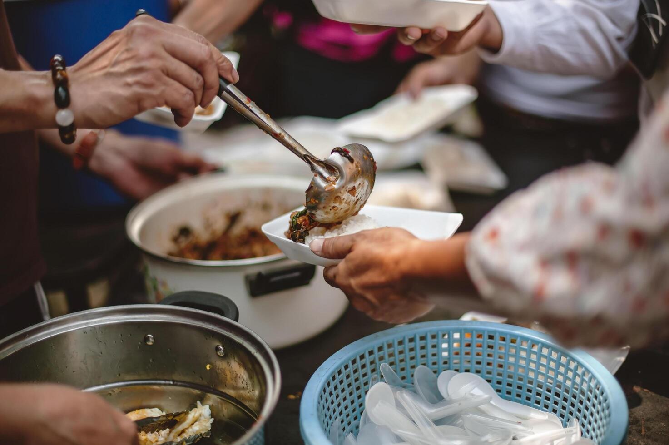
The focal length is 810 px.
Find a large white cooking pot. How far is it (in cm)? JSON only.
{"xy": [244, 282], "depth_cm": 87.2}
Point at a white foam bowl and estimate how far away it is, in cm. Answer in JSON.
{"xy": [381, 217], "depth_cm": 86.0}
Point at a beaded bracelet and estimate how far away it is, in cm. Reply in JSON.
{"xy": [63, 100], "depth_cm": 69.2}
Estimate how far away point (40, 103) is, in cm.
69.2
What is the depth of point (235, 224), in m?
1.12
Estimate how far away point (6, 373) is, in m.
0.70
